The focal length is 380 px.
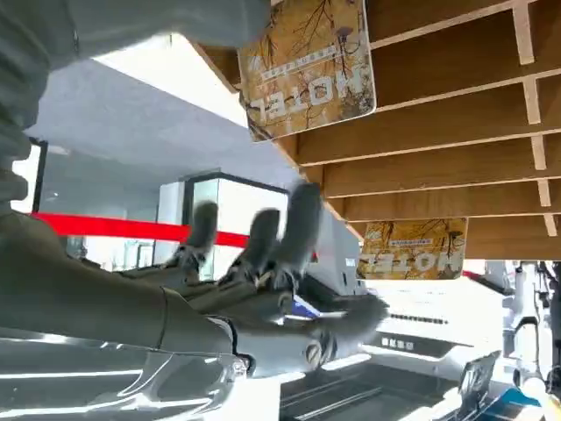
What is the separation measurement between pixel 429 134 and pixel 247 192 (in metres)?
3.550

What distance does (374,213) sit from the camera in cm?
20.8

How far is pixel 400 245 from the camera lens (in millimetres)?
197

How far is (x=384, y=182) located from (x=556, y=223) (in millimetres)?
82

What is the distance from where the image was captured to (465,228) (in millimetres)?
181

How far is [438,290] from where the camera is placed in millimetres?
7138

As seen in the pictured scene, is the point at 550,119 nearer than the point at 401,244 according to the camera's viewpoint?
Yes

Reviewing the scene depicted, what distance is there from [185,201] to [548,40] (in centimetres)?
383.8

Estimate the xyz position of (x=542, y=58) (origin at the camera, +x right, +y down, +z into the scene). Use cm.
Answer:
(7.7, -4.5, 10.9)

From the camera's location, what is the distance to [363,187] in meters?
0.189

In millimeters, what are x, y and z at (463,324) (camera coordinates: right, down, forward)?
(3322, 2083, 6801)

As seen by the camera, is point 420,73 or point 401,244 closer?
point 420,73

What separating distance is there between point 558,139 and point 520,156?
14 mm

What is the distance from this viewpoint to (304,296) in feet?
4.234

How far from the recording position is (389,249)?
0.656 feet

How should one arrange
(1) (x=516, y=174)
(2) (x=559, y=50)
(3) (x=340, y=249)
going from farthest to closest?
(3) (x=340, y=249)
(1) (x=516, y=174)
(2) (x=559, y=50)

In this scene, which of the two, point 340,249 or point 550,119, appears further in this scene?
point 340,249

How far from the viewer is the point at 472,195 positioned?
17.9 centimetres

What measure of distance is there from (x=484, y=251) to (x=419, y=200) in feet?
0.154

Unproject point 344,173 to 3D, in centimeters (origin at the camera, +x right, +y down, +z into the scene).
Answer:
(3.3, -1.9, 19.7)

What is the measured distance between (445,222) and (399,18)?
109mm

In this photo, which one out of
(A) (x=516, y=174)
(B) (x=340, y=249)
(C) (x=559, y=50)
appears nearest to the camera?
(C) (x=559, y=50)

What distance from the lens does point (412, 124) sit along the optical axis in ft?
0.503
